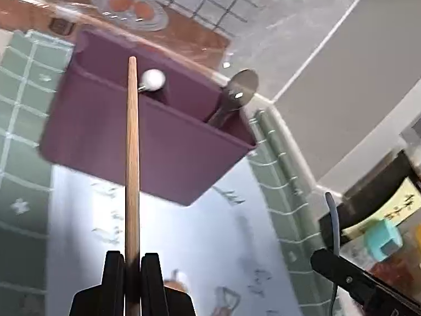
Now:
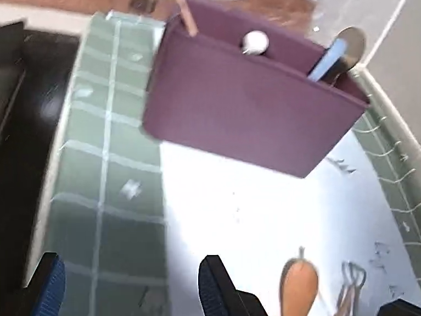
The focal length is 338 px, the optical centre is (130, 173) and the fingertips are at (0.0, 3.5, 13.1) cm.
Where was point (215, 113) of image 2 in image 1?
[104, 143]
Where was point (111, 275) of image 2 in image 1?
out of view
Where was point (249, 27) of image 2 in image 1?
[148, 65]
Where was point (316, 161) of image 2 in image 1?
[200, 193]
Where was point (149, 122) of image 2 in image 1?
[45, 145]
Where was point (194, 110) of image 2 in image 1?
[86, 139]
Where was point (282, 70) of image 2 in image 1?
[168, 111]
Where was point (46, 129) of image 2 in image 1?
out of view
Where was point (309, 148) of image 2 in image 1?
[193, 180]
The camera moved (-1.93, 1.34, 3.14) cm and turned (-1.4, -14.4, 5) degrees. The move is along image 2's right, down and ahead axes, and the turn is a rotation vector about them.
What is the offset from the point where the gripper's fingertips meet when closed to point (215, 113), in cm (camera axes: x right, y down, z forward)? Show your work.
Match in image 1: (104, 143)
Lens distortion: too large to triangulate
Depth: about 26.3 cm
Right of the camera: about 6.9 cm
Down from the camera: about -4.8 cm
From the fingertips = (right, down, depth) - fingertips = (6.9, -4.8, 26.3) - (0.0, 3.5, 13.1) = (6.9, -8.3, 13.2) cm
Is that point where the fingertips would close? no
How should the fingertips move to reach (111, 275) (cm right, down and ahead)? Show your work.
Match in image 1: out of view, so can't triangulate
Depth: about 20.4 cm
Right of the camera: about -1.2 cm
Down from the camera: about 6.4 cm
From the fingertips = (right, down, depth) - fingertips = (-1.2, 6.4, 20.4) - (0.0, 3.5, 13.1) = (-1.2, 2.9, 7.3) cm
Is that point where the fingertips would close? no
